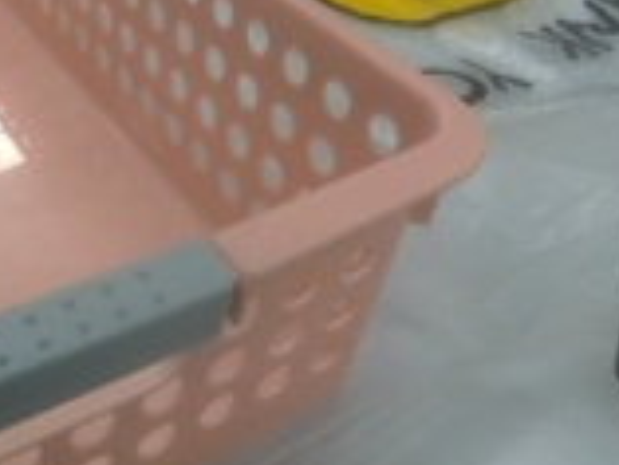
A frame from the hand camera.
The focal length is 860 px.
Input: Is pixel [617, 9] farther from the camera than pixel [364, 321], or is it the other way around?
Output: Pixel [617, 9] is further away.
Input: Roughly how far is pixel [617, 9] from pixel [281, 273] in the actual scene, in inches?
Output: They're about 12.8 inches apart.
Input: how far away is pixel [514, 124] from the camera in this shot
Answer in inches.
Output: Its depth is about 12.9 inches.
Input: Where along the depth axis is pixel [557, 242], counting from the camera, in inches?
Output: Roughly 11.1 inches from the viewpoint.
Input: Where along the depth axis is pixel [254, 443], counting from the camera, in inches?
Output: Pixel [254, 443] sits about 8.2 inches away.
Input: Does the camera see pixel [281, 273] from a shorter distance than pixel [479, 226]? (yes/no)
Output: Yes.
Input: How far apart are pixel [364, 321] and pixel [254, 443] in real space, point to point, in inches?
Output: Close to 1.6 inches.
